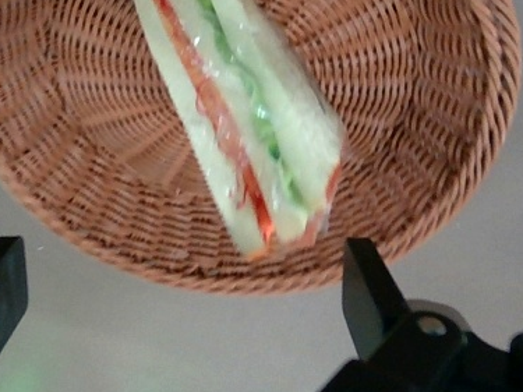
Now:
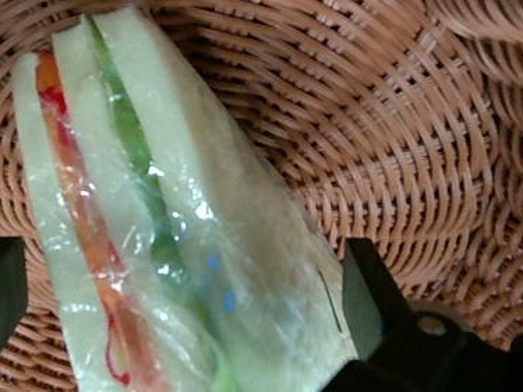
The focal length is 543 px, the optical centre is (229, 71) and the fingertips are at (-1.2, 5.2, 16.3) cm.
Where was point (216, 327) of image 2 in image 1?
[252, 72]
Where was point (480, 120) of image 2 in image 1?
out of view
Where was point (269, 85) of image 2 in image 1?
out of view
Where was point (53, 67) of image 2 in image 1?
out of view
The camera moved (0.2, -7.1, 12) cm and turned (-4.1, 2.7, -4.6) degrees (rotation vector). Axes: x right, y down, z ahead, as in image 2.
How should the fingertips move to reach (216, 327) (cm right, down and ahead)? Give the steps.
In image 1: (252, 72)
Lens distortion: small
Without the rotation = (252, 72) rotated by (4.1, -2.7, 4.6) degrees = (228, 34)
Disparity in y = 34 - 327 = -293 px
Pixels from centre = 34 - 71 = -37 px
Depth = (focal length * move down - pixels from centre * move ahead) / disparity = (543 * (-7.1) - (-37) * 12) / (-293) = (-3855.3 - (-444)) / (-293) = -3411.3 / (-293) = 11.6 cm
Right of the camera = (x - centre x) * depth / focal length = (216 - 229) * 11.6 / 543 = -0.3 cm
Down from the camera = (y - centre y) * depth / focal length = (327 - 71) * 11.6 / 543 = 5.5 cm
From the fingertips = (right, down, depth) - fingertips = (-0.3, 5.5, 11.6) - (-1.2, 5.2, 16.3) = (0.9, 0.3, -4.7) cm
Between the fingers? maybe
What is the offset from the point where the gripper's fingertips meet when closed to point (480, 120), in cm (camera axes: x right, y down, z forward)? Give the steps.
In image 1: out of view, so can't triangulate
Depth: about 17.1 cm
Right of the camera = (x - centre x) * depth / focal length = (480 - 229) * 17.1 / 543 = 7.9 cm
Down from the camera = (y - centre y) * depth / focal length = (120 - 71) * 17.1 / 543 = 1.5 cm
From the fingertips = (right, down, depth) - fingertips = (7.9, 1.5, 17.1) - (-1.2, 5.2, 16.3) = (9.1, -3.7, 0.8) cm
Between the fingers? no
